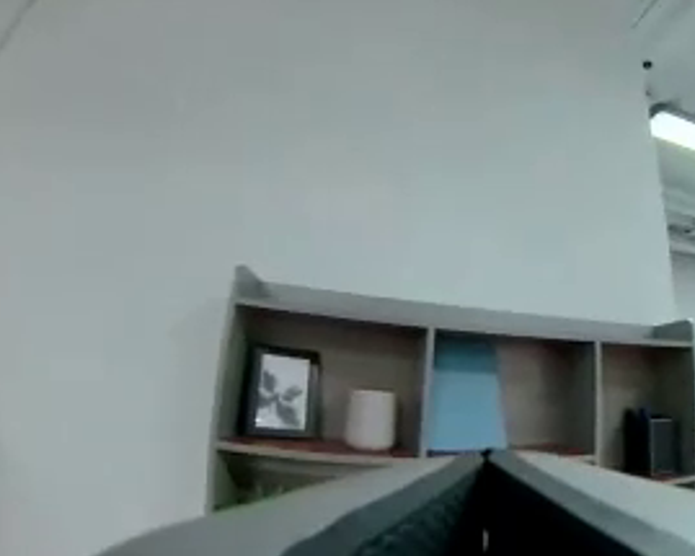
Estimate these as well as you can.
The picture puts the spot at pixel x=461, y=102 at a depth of 843 millimeters.
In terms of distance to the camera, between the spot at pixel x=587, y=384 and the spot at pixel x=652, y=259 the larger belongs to the spot at pixel x=652, y=259.
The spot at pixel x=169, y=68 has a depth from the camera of 888 millimeters.
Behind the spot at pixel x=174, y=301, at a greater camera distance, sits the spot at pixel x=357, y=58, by 122 millimeters.
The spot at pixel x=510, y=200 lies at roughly 780 millimeters from the camera.
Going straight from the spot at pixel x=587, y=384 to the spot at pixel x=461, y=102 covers 691 millimeters.
